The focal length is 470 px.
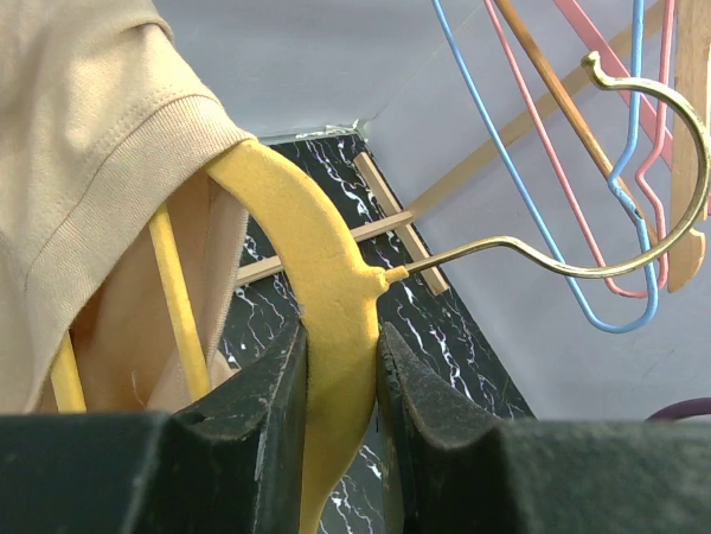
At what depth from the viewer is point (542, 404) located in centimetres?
79.2

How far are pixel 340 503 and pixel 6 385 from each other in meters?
0.411

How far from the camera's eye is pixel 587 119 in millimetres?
637

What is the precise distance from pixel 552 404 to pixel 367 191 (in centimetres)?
47.7

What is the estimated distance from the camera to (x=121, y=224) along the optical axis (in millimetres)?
145

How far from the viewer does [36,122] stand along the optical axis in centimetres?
14.6

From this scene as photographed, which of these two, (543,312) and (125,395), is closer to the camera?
(125,395)

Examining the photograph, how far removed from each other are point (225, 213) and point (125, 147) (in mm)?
35

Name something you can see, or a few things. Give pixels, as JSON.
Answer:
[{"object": "yellow hanger", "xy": [322, 269]}]

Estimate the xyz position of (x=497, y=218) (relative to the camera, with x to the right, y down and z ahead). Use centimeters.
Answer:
(23.2, -7.9, 76.5)

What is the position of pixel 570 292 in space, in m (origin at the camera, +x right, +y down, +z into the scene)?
(0.331, 0.039, 0.718)

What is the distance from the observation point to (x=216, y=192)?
149mm

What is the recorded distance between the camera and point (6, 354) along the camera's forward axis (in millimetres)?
177

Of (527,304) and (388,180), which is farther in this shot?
(388,180)

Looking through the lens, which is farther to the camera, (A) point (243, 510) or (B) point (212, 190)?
(B) point (212, 190)

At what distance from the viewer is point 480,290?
82.1 cm

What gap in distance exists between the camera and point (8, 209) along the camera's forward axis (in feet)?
0.510

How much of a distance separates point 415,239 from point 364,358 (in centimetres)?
64.5
